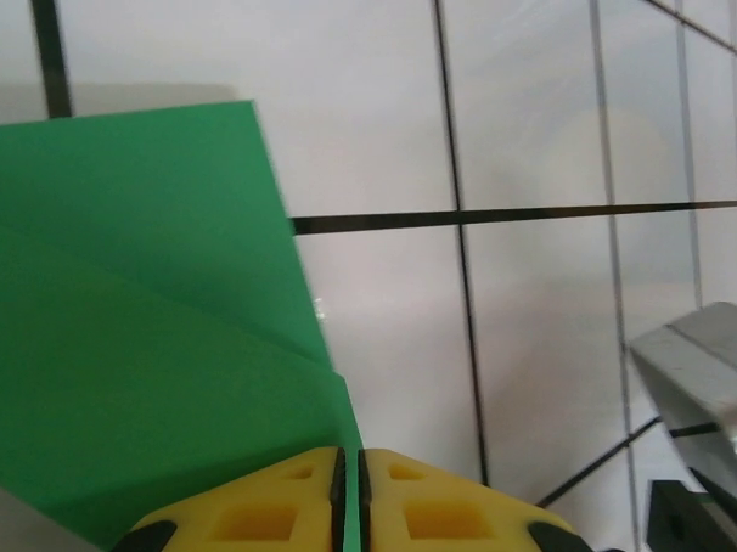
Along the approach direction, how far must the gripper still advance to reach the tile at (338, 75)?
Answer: 5.7 centimeters
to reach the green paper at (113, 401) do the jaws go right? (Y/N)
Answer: N
